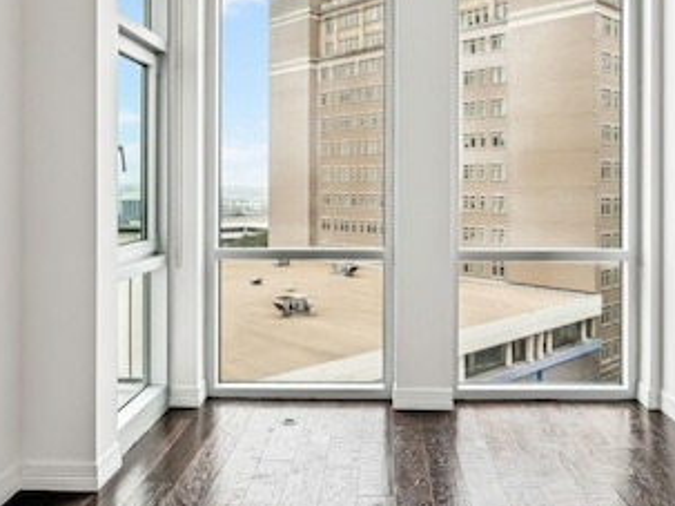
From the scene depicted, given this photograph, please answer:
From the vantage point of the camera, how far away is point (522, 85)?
431 centimetres

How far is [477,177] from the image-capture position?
14.2 ft

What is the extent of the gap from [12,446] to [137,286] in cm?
112

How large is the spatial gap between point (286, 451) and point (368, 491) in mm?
593

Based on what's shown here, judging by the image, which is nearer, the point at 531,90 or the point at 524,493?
the point at 524,493

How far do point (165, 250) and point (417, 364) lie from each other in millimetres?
1466

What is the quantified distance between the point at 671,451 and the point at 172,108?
2959mm

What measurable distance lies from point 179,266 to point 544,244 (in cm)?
201

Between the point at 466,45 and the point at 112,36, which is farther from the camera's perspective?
the point at 466,45

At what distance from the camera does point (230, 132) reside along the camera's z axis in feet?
14.5

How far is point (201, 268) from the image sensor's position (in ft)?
14.2

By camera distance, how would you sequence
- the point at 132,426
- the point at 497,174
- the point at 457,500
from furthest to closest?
the point at 497,174 → the point at 132,426 → the point at 457,500

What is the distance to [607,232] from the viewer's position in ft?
14.1

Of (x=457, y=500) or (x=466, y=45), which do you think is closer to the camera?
(x=457, y=500)

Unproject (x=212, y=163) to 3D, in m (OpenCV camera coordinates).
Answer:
(-0.69, -0.50, 4.36)

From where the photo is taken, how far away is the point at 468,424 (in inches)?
154

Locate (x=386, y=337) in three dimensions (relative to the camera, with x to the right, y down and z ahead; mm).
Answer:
(282, 472, 4449)

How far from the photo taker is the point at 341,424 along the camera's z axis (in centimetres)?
395

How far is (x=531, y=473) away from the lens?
3.22m

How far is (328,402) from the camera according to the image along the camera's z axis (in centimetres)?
437

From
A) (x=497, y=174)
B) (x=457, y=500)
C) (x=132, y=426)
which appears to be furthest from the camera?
(x=497, y=174)

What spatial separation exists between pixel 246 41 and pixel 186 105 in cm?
57

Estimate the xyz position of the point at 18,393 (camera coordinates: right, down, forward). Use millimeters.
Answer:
(-1214, 530, 3110)
